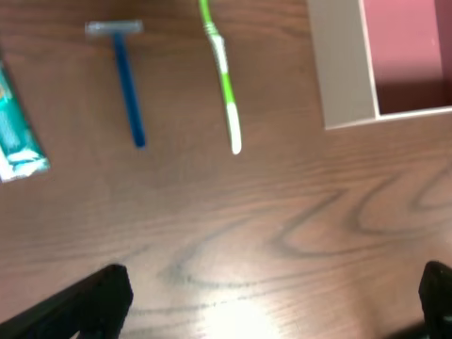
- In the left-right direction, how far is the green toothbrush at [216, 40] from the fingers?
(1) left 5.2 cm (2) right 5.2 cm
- (1) left 5.2 cm
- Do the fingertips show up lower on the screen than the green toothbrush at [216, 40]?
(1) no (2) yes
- (2) yes
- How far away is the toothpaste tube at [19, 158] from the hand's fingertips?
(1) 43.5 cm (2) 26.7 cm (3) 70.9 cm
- (2) 26.7 cm
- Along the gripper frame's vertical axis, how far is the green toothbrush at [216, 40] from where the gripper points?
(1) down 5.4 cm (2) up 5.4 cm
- (2) up 5.4 cm
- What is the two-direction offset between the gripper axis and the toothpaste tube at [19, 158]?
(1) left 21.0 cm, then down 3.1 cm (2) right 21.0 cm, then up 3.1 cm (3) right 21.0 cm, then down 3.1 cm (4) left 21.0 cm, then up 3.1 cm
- (1) left 21.0 cm, then down 3.1 cm
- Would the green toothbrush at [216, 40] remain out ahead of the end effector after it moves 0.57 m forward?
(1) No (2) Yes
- (1) No
